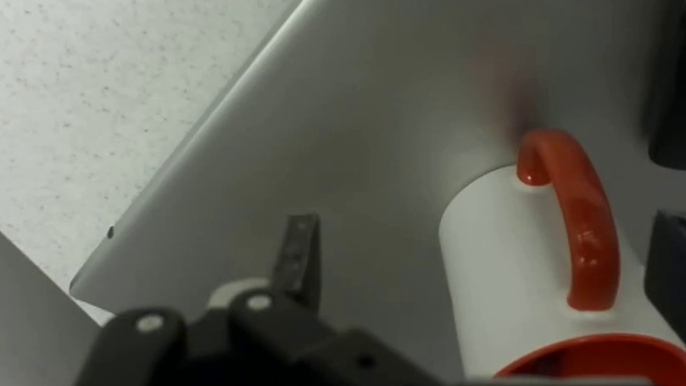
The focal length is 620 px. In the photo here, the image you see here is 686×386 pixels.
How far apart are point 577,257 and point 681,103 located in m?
0.086

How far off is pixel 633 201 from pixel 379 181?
125mm

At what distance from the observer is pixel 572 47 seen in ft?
0.803

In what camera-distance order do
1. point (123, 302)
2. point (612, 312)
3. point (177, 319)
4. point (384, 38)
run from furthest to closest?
1. point (123, 302)
2. point (384, 38)
3. point (612, 312)
4. point (177, 319)

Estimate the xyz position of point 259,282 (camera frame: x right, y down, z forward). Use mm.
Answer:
(-44, 46, 330)

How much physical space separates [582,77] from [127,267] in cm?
23.7

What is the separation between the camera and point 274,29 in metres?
0.246

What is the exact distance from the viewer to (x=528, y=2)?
232 millimetres

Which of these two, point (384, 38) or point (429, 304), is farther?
point (429, 304)

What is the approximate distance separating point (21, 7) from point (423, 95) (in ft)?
0.554

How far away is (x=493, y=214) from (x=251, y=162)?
0.358 feet

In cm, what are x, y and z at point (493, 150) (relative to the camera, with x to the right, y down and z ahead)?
(6.8, -1.9, 27.7)

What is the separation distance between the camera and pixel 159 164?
1.006ft

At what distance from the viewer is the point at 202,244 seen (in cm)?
31.4

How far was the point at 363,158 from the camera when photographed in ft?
0.918

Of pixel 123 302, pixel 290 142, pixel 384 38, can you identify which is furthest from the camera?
pixel 123 302

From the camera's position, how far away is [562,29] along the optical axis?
0.239m

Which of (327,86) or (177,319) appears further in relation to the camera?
(327,86)

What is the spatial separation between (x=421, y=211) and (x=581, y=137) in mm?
81

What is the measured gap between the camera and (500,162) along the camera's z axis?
0.282 m

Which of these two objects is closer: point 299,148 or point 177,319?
point 177,319

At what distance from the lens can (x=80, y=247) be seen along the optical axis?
0.342 meters

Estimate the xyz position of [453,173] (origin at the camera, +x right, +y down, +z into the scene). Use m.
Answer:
(0.051, -0.009, 0.285)
